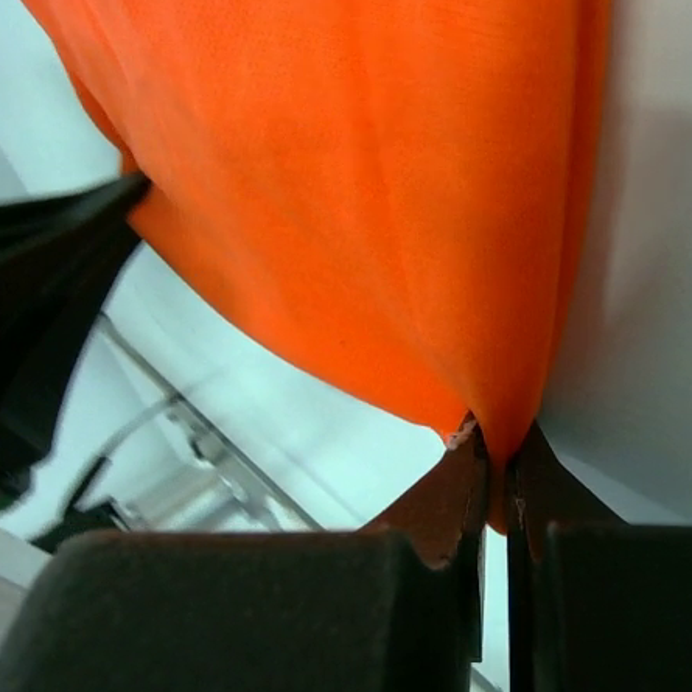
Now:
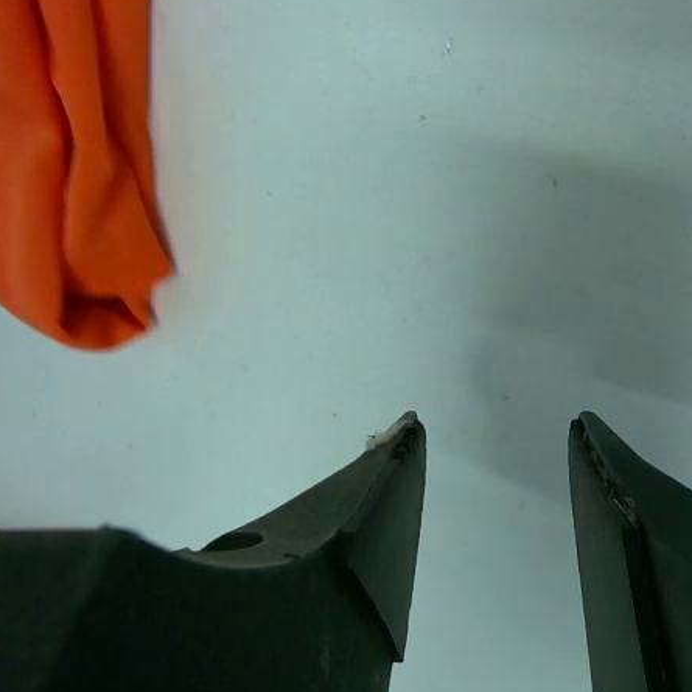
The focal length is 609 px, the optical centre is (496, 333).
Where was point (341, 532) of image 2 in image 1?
on the gripper
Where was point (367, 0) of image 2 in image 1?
out of view
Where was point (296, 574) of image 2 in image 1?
on the gripper
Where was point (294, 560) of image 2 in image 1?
on the gripper
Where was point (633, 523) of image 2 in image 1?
on the gripper
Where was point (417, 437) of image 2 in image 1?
on the gripper
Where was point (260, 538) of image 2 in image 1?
on the gripper
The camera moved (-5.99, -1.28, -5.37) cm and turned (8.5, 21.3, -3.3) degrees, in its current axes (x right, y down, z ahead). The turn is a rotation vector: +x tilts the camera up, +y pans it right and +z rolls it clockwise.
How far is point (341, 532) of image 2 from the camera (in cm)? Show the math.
In image 1: it moves with the camera, so can't triangulate
Estimated depth ≈ 7.7 cm
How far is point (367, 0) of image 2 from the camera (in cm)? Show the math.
In image 1: out of view, so can't triangulate
Estimated depth ≈ 14.7 cm
